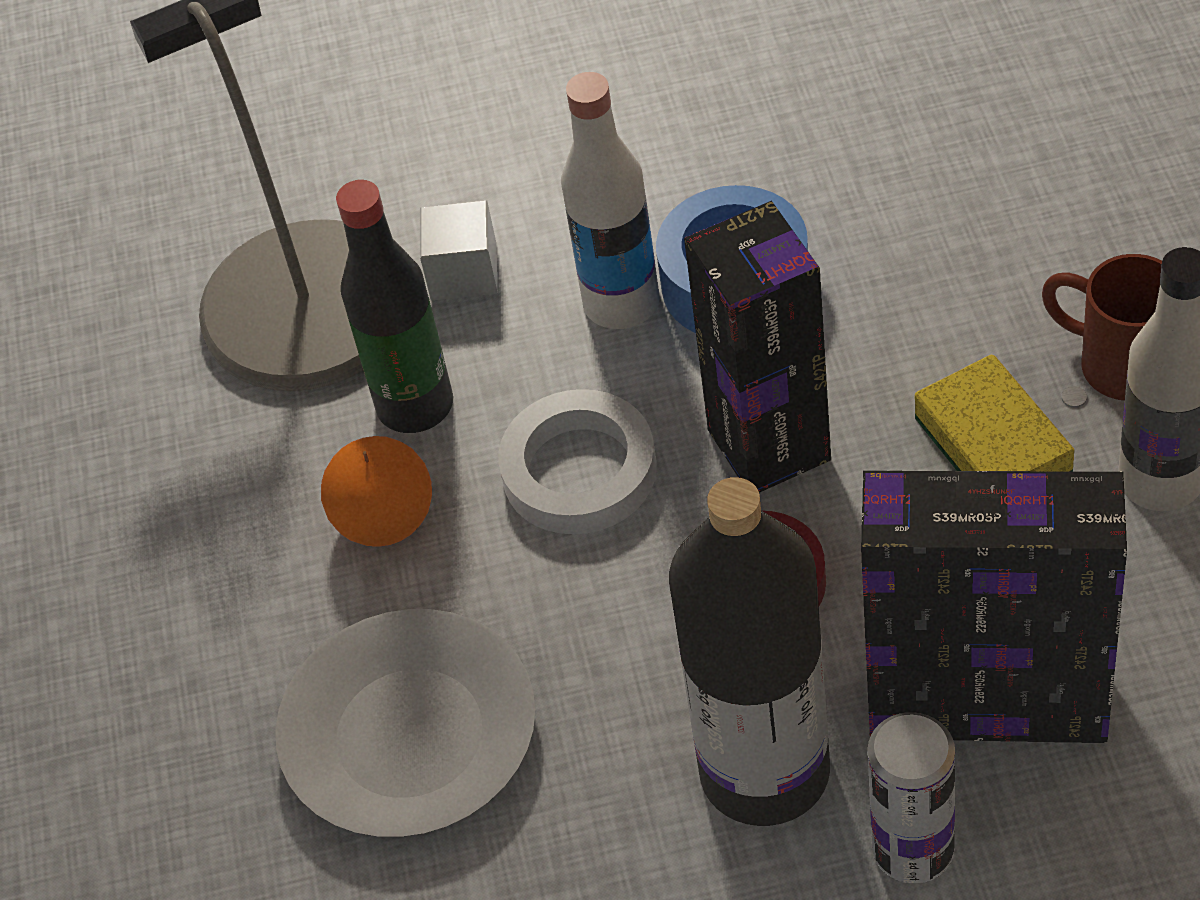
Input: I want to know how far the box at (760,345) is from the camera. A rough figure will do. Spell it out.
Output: One hundred sixty-nine centimetres
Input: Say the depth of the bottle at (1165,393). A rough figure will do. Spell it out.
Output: One hundred sixty-seven centimetres
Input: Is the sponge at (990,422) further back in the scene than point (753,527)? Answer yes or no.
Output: Yes
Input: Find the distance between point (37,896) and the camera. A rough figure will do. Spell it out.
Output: One hundred sixty-nine centimetres
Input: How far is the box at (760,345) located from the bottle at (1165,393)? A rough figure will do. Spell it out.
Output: Twenty-seven centimetres
